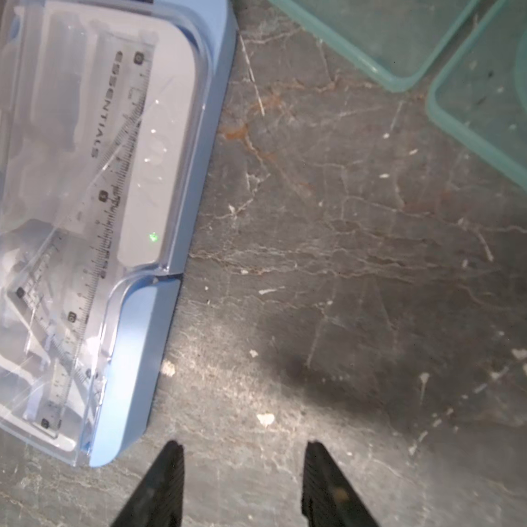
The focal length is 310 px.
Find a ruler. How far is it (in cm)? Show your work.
Position in the image: (58, 291)
Edge pixels: (31, 422), (126, 39)
Span in pixels = √((126 - 31)² + (422 - 39)²) = 395 px
Real span ≈ 16.5 cm
Distance from the camera = focal length × real span / span in pixels = 310 × 16.5 / 395 = 12.9 cm
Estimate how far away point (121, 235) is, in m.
0.125
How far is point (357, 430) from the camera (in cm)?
12.4
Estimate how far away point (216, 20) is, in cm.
10.7
